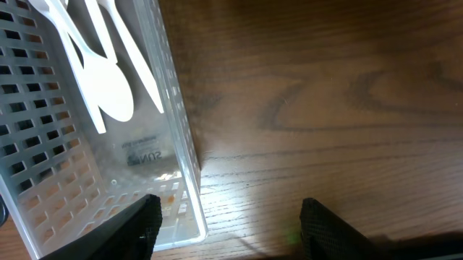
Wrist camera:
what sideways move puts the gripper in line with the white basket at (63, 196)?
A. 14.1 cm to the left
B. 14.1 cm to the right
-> A
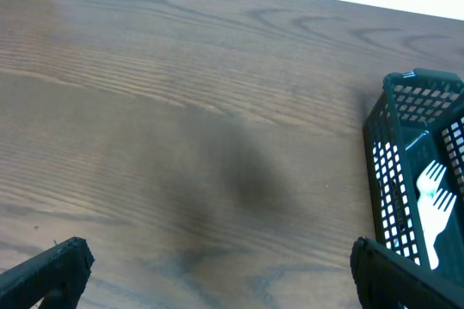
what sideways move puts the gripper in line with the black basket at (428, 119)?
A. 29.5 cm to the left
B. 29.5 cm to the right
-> B
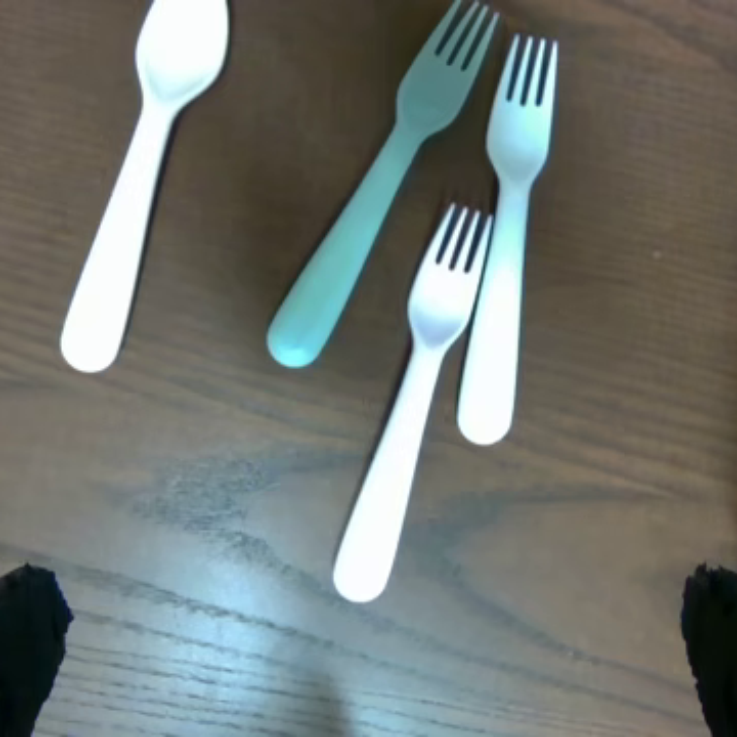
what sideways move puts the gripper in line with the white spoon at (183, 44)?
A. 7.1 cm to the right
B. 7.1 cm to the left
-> B
